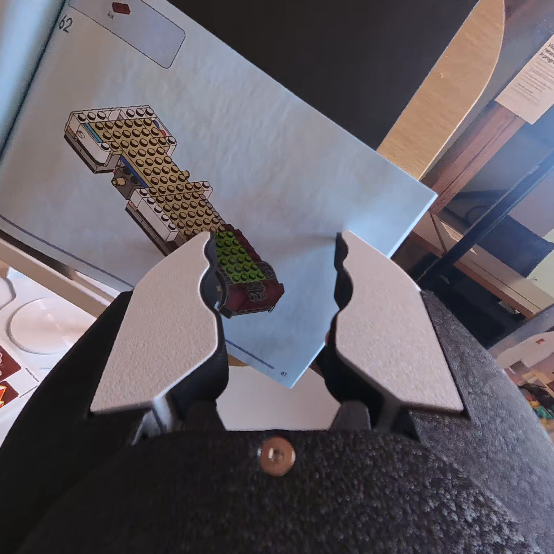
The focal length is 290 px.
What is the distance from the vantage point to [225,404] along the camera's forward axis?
1.043 feet

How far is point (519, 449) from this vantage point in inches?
2.24

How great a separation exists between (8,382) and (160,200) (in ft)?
0.708

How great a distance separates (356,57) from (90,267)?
0.161 metres

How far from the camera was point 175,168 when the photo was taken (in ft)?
0.435

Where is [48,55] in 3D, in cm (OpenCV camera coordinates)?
(-10.0, -9.7, 11.8)

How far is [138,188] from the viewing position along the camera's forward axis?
135mm

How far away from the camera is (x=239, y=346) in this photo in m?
0.161

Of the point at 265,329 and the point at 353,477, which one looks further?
the point at 265,329

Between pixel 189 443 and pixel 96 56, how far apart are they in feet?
0.498

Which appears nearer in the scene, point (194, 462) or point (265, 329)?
point (194, 462)

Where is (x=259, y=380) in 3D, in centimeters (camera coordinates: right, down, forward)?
(-2.2, 12.1, 35.8)

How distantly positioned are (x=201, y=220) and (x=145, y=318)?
70 mm

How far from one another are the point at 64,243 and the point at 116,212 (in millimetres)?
31

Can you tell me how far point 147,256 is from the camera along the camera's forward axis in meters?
0.146

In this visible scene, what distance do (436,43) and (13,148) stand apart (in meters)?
0.198

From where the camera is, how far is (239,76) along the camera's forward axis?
12.0 centimetres

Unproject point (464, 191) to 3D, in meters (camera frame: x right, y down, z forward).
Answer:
(1.596, -0.737, 2.423)

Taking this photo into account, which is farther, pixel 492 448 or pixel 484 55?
pixel 484 55

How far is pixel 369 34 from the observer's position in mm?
119

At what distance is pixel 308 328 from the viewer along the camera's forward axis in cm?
15.6
